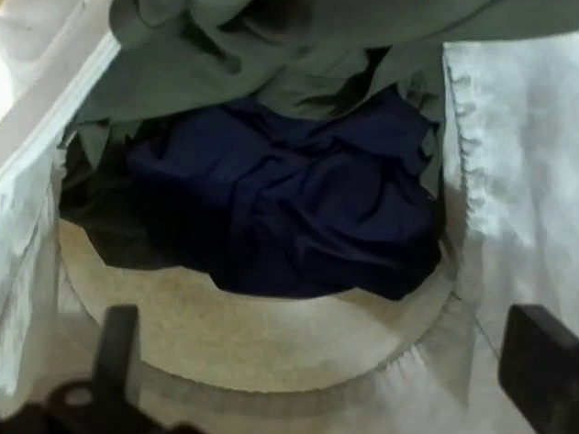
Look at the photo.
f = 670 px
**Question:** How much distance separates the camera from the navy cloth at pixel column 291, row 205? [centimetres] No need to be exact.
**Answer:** Looks like 57 cm.

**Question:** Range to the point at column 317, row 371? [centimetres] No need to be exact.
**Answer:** Its depth is about 62 cm.

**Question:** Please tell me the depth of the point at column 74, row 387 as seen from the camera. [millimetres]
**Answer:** It's about 112 mm away.

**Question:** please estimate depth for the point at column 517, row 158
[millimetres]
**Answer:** Its depth is about 412 mm.

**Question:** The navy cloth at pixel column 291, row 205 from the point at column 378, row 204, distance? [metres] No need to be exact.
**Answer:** The distance is about 0.07 m.

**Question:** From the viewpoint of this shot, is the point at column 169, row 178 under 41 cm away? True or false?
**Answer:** false

